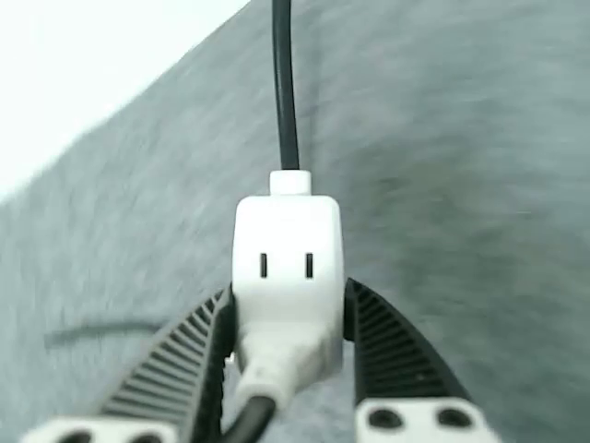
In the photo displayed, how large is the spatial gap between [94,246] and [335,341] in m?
0.22

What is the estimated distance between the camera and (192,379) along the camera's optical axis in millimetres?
87

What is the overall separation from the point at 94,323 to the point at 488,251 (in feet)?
0.78

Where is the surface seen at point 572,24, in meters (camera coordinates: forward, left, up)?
(0.182, -0.125, 0.086)

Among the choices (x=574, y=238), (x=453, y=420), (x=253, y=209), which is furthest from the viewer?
(x=574, y=238)

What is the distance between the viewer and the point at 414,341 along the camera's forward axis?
0.10m

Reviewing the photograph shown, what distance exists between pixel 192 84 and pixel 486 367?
0.23 metres

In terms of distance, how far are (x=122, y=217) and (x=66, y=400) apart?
4.73 inches

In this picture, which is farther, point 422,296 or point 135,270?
point 135,270

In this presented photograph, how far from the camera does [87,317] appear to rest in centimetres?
27.6

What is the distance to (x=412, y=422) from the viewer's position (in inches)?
2.86

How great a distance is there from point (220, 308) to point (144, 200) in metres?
0.18

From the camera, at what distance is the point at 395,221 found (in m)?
0.19

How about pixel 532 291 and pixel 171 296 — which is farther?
pixel 171 296

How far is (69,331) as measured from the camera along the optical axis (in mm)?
279

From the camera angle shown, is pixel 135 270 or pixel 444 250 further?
pixel 135 270

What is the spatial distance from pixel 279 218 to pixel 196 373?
1.91 inches

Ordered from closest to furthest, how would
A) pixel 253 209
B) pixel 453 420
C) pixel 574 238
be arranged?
1. pixel 453 420
2. pixel 253 209
3. pixel 574 238

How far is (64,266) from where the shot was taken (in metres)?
0.29

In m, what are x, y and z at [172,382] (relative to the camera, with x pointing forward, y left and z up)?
(0.086, 0.023, -0.033)

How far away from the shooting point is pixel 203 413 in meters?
0.08

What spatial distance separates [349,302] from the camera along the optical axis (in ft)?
0.40

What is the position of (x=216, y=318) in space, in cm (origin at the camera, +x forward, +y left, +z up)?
(10.6, 1.8, -2.5)
